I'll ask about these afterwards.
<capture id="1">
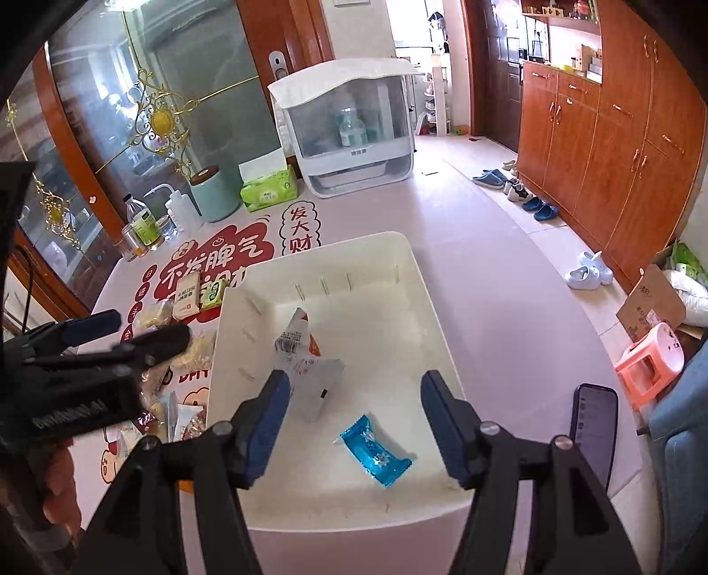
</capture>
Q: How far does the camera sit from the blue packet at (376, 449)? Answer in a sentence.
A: The blue packet at (376, 449) sits 23.7 cm from the camera.
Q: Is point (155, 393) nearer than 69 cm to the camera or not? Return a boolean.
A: true
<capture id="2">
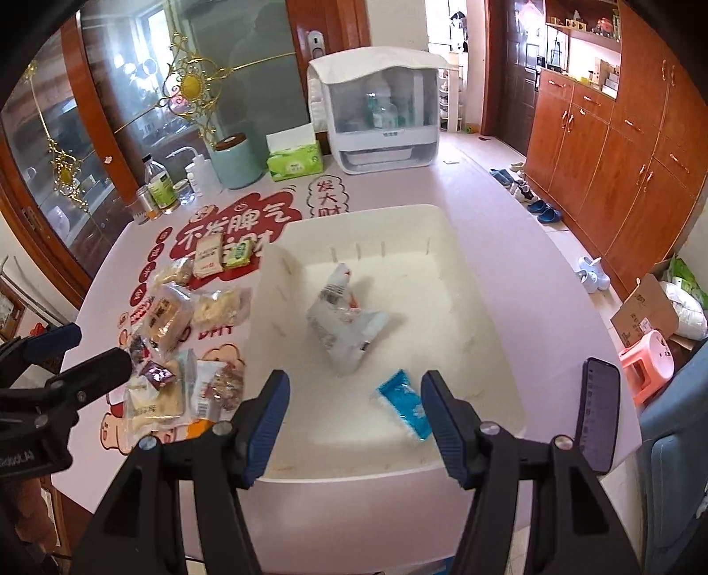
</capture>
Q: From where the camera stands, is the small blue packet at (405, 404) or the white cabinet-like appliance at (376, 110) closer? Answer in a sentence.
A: Of the small blue packet at (405, 404) and the white cabinet-like appliance at (376, 110), the lower depth value goes to the small blue packet.
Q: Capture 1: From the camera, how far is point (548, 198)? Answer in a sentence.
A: Relative to the camera, point (548, 198) sits at a depth of 147.5 cm.
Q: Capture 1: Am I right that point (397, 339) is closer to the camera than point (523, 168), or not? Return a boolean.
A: true
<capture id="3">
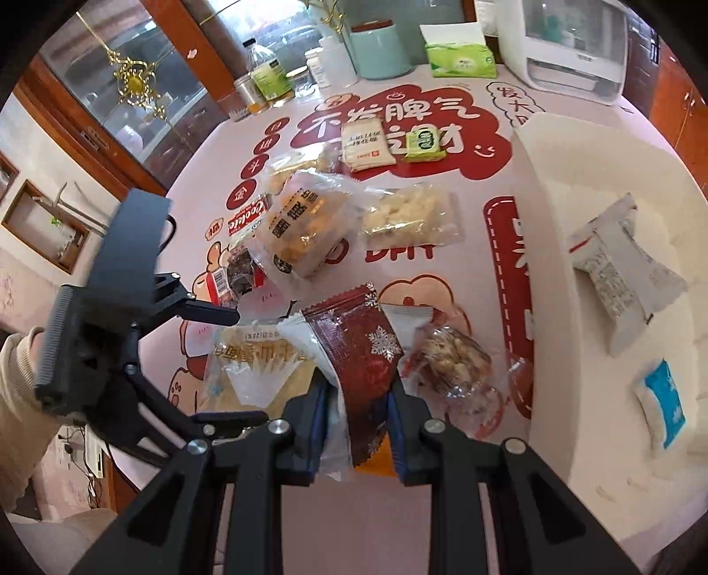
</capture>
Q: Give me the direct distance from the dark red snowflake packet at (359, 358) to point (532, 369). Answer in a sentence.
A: Point (532, 369) lies at a distance from the dark red snowflake packet at (359, 358) of about 14.8 cm.
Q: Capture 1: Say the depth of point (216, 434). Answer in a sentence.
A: The camera sees point (216, 434) at a depth of 7.3 cm.
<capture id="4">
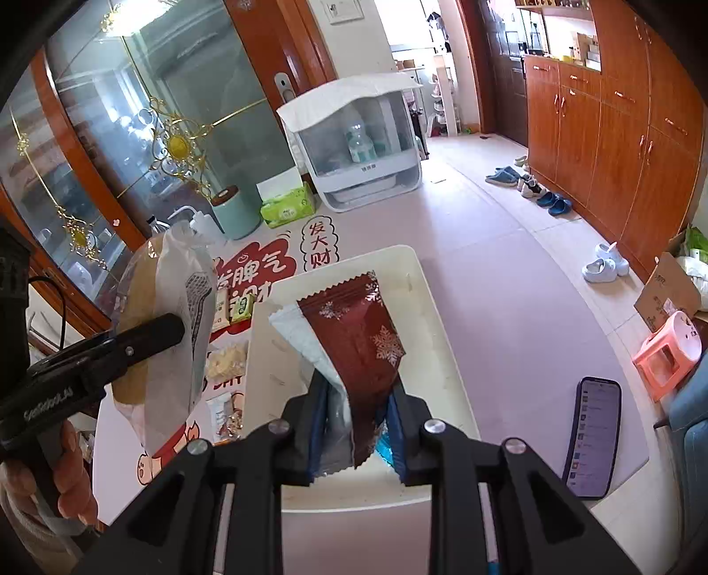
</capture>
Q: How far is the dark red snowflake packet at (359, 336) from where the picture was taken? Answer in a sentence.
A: The photo places the dark red snowflake packet at (359, 336) at a depth of 10.4 cm.
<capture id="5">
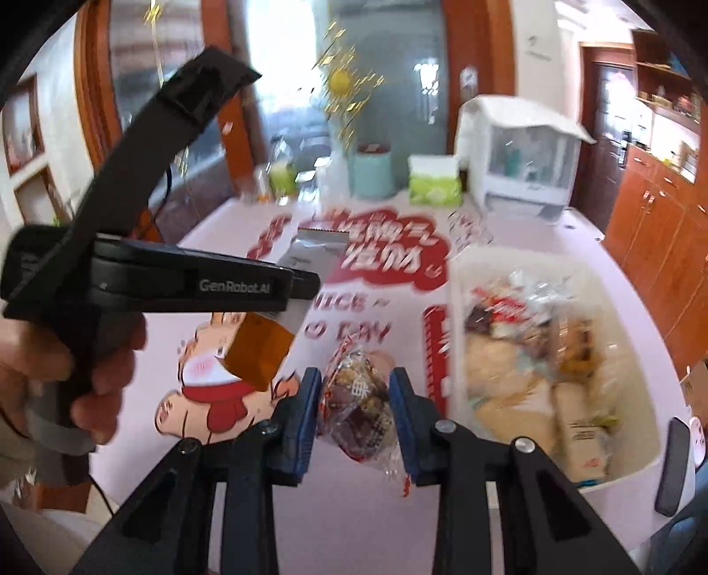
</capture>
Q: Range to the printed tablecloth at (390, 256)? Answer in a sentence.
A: From where the picture was taken, the printed tablecloth at (390, 256) is about 47.5 cm away.
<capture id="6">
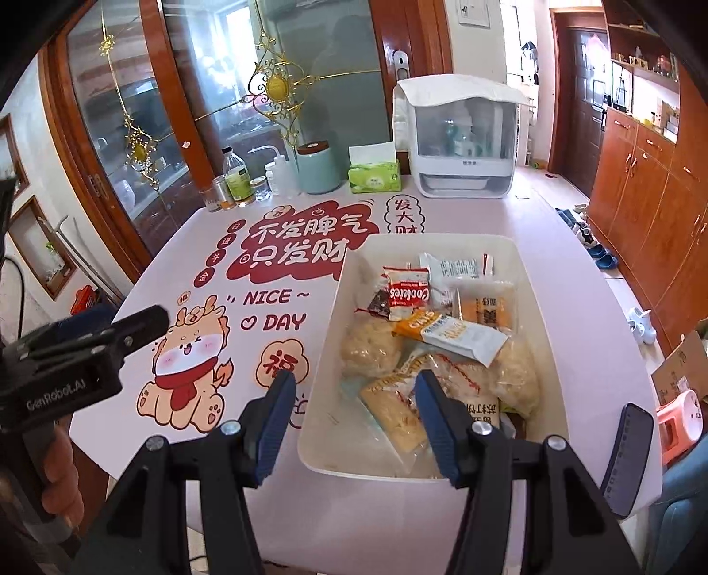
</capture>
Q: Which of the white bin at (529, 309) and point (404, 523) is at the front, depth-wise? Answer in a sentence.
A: Of the white bin at (529, 309) and point (404, 523), the one in front from the camera's view is point (404, 523).
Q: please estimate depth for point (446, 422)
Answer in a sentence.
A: The distance between the lens and point (446, 422) is 8.4 cm.
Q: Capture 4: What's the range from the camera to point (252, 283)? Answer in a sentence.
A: The camera's distance to point (252, 283) comes out to 55.6 cm.
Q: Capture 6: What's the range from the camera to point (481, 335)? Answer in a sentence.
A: The distance between the lens and point (481, 335) is 24.9 cm.
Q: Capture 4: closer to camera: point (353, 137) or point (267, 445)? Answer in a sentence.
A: Of point (353, 137) and point (267, 445), the camera is closer to point (267, 445).
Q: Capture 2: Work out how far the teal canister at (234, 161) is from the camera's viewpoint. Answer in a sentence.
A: Along the camera's viewing axis, the teal canister at (234, 161) is 56.0 cm out.
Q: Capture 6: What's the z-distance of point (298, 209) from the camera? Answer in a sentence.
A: Point (298, 209) sits 65.4 cm from the camera.
